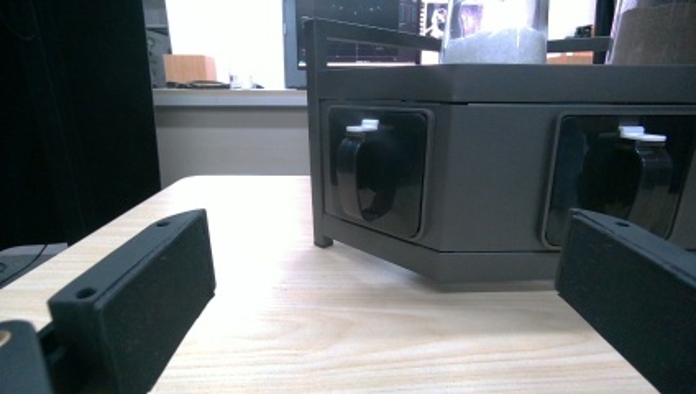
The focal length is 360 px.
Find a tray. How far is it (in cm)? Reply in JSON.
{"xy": [493, 163], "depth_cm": 20.8}
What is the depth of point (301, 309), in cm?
22.8
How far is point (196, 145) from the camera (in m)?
1.610
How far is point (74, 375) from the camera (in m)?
0.061
